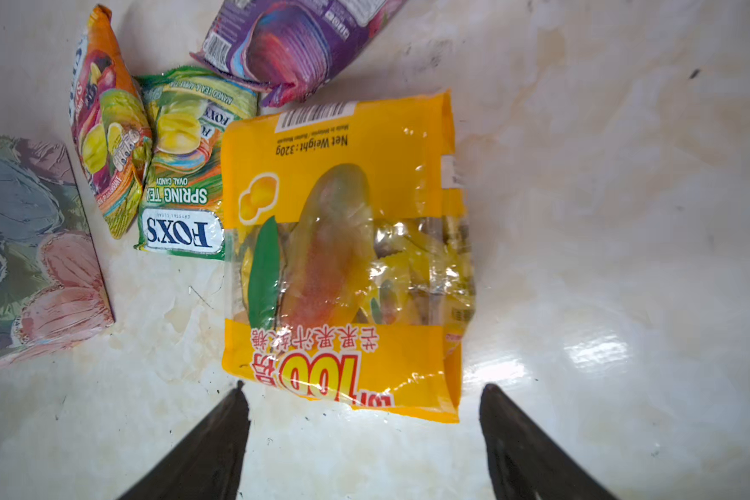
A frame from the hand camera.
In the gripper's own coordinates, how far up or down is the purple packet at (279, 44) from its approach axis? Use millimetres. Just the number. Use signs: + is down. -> -107
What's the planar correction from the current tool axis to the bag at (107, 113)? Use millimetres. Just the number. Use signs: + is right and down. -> [-205, -69]
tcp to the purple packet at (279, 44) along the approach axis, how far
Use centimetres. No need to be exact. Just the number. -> 13
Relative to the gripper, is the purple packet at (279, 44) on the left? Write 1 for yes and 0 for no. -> 1
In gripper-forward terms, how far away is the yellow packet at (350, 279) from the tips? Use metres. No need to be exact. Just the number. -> 0.05
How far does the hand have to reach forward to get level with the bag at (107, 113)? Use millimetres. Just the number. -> 191
